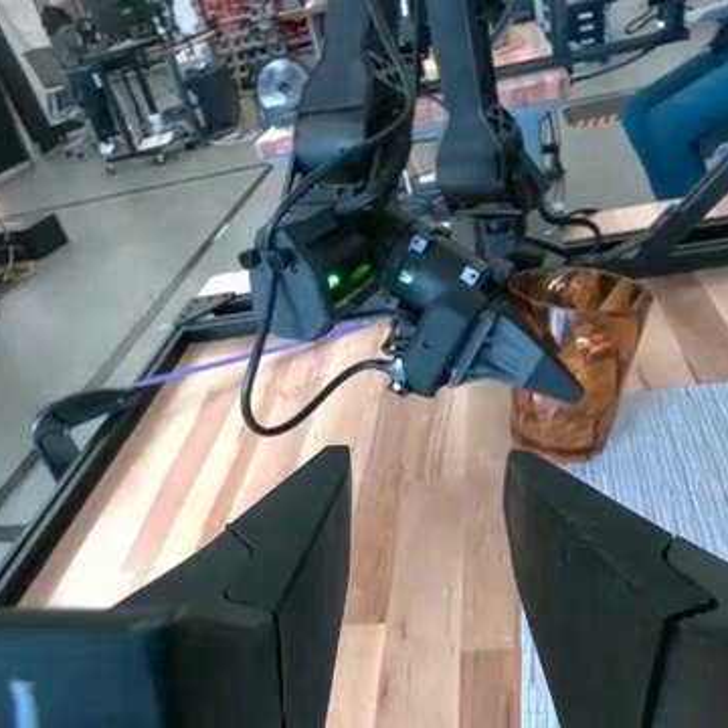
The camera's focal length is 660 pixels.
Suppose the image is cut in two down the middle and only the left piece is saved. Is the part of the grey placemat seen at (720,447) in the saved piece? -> no
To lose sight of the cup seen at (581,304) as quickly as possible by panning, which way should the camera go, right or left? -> left
